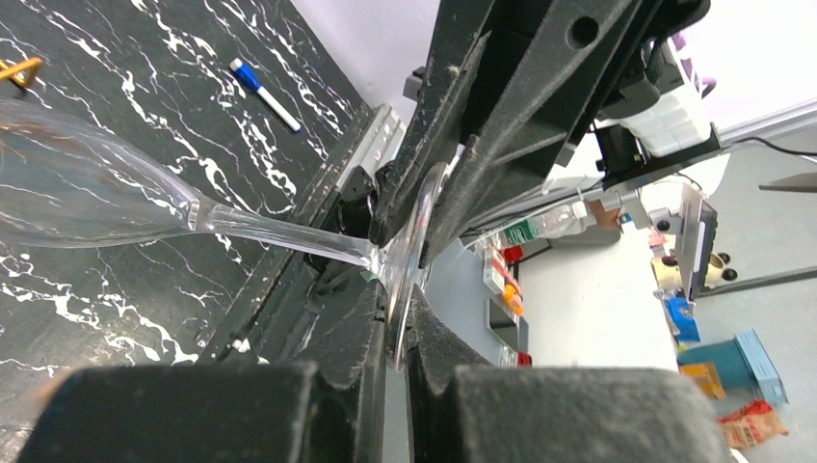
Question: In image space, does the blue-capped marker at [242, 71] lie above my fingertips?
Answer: yes

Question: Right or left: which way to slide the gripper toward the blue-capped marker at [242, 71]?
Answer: left

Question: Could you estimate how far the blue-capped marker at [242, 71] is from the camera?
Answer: about 19.1 in

